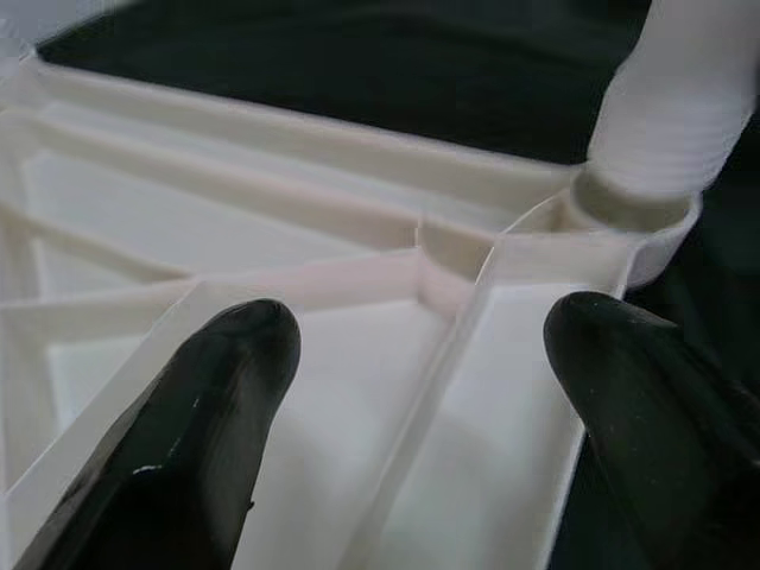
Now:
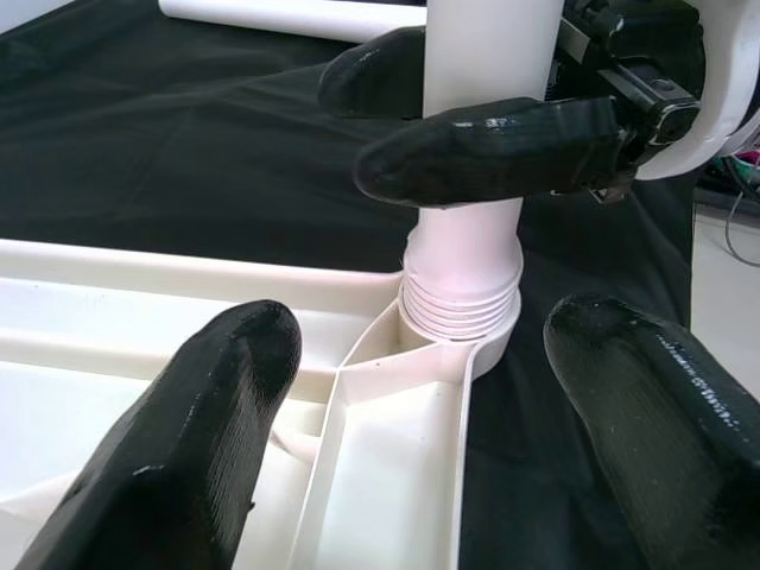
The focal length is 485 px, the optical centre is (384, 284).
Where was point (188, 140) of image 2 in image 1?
[401, 31]
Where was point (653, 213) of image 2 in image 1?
out of view
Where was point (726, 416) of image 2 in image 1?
on the gripper
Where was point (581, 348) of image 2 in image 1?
on the gripper
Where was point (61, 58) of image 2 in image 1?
out of view
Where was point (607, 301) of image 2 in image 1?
on the gripper
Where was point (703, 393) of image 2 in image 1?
on the gripper
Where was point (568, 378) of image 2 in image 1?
on the gripper
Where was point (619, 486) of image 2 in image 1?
on the gripper
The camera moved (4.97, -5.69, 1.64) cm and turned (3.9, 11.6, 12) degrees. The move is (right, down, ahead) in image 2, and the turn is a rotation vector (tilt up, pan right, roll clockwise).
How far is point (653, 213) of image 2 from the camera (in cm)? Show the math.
Match in image 1: out of view, so can't triangulate
Depth ≈ 30.1 cm
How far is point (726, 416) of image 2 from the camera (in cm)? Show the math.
Match in image 1: it moves with the camera, so can't triangulate
Depth ≈ 6.0 cm
